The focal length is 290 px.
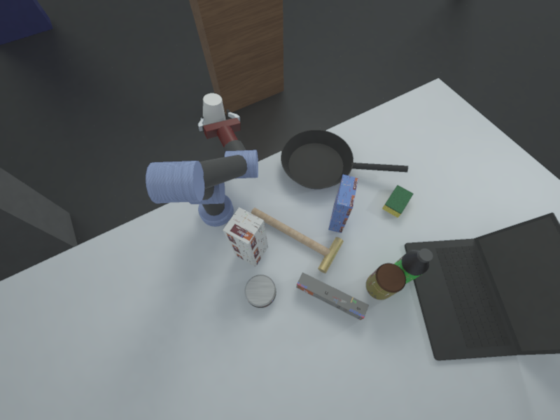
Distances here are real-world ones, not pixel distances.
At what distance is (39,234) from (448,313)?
5.496 feet

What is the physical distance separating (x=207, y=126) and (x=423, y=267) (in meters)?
0.710

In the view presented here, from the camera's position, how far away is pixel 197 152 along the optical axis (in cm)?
186.0

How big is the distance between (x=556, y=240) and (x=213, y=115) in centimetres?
97.5

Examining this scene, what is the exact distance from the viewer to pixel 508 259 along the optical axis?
0.777 m

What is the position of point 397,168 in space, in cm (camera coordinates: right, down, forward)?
(36.5, -13.0, 90.9)

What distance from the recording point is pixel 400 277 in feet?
2.345

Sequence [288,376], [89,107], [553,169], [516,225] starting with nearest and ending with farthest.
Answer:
[288,376], [516,225], [553,169], [89,107]

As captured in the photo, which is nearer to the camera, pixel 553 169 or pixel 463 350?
pixel 463 350

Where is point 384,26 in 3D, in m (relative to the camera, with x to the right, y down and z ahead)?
(0.863, -1.509, 2.404)

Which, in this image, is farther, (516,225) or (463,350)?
(516,225)

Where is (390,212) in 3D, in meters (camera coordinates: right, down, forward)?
(0.343, 0.008, 0.907)

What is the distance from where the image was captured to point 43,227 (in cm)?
136.8

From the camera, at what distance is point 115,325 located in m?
0.782

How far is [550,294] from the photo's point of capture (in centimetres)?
69.3

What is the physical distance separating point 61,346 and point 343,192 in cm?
83.7

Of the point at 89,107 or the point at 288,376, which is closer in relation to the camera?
the point at 288,376

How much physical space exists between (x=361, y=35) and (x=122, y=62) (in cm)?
191.0

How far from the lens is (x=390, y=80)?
2.122 m

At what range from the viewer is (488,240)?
32.53 inches

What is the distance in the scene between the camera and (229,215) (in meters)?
0.892

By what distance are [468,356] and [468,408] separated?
0.112 m

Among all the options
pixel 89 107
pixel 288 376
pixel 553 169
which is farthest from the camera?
pixel 89 107
